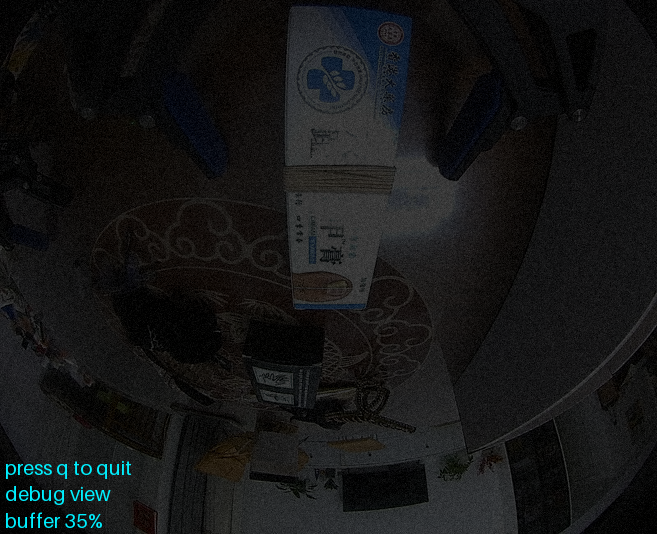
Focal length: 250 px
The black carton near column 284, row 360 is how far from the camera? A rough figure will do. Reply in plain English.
The camera is 17 centimeters from the black carton near column 284, row 360.
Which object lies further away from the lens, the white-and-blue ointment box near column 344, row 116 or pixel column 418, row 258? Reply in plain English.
It would be pixel column 418, row 258.
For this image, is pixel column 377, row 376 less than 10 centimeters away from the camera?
no
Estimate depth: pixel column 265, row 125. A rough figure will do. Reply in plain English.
Somewhere near 11 centimeters.
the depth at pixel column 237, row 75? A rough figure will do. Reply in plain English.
Approximately 9 centimeters.
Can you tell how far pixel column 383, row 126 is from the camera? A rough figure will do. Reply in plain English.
8 centimeters, roughly.
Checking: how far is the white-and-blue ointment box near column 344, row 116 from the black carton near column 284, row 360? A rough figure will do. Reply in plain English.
Roughly 16 centimeters in a straight line.
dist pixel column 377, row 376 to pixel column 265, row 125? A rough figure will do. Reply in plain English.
I'd say 27 centimeters.
